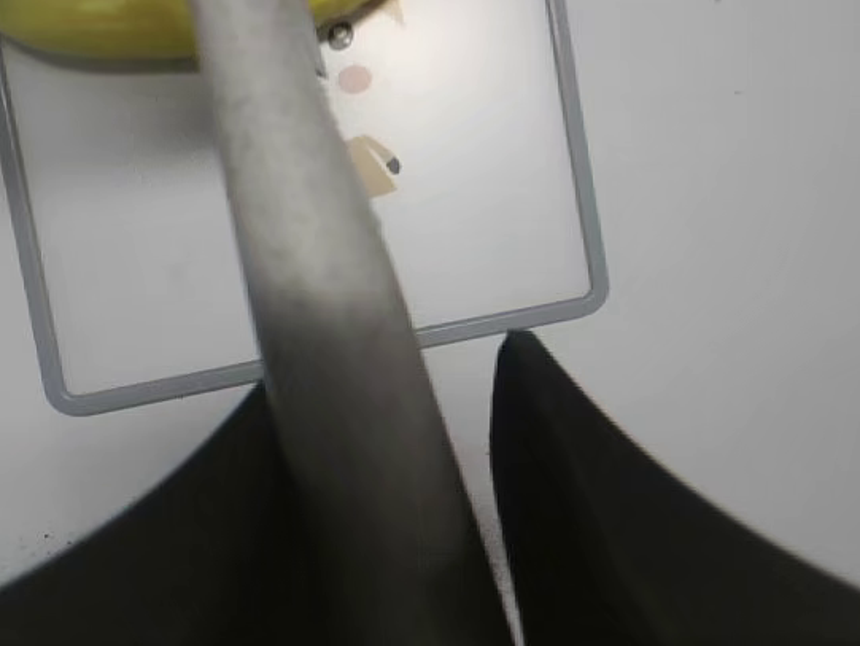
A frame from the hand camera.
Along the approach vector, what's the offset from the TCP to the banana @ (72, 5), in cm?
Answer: About 17.3 cm.
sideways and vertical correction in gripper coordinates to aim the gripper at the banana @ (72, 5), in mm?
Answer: 109 mm left / 35 mm up.
